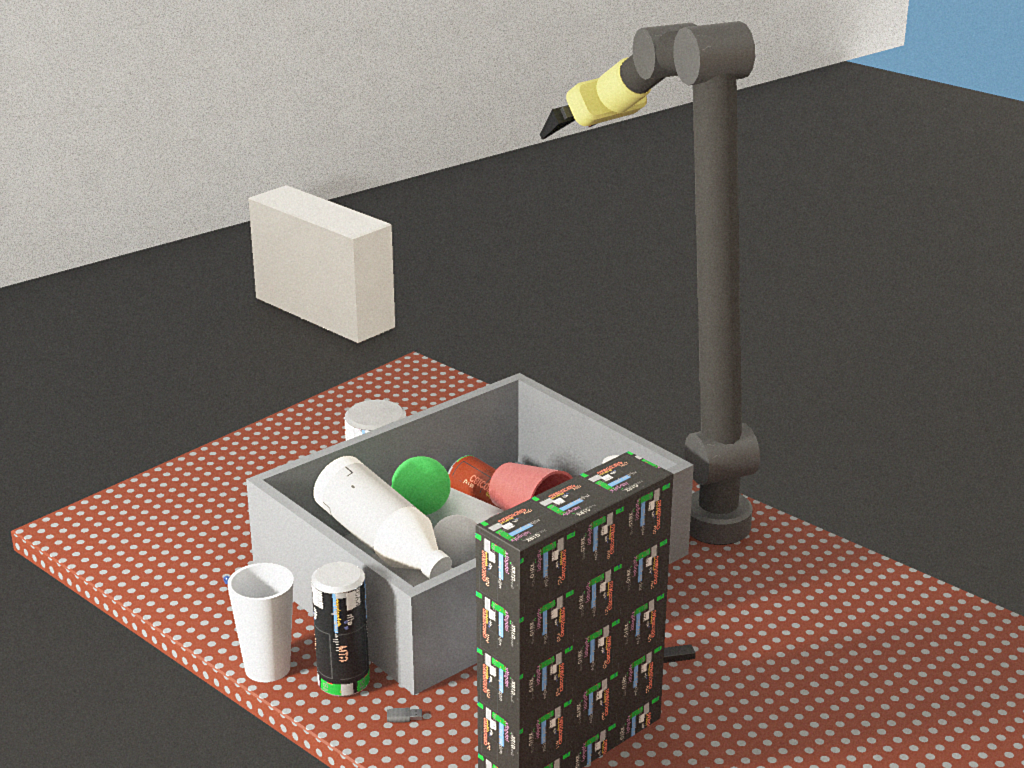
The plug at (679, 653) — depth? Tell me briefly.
5.6 ft from the camera.
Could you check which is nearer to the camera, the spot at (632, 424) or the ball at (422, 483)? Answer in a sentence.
The ball at (422, 483) is closer.
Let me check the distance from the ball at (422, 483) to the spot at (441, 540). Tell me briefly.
Around 0.3 ft, point to point.
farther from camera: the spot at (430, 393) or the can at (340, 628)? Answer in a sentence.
That would be the spot at (430, 393).
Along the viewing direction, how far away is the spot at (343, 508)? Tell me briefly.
Close to 5.7 ft.
